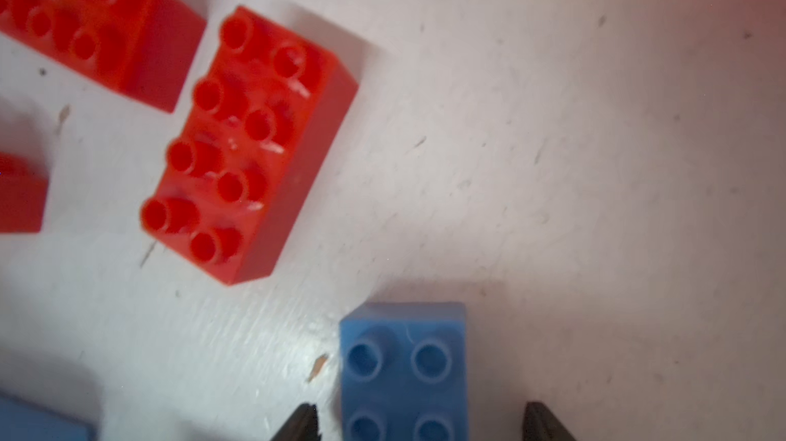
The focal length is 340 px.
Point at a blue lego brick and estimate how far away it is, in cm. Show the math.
Pixel: (403, 341)
Opposite edges: (343, 420), (467, 417)
Apparent size = sqrt((467 - 343)^2 + (420 - 417)^2) = 124 px
Physical size: about 3.0 cm
Depth = focal length * physical size / apparent size = 340 * 3.0 / 124 = 8.2 cm
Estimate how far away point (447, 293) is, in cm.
10.1
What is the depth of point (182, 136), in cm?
9.3
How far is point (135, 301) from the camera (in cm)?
11.7
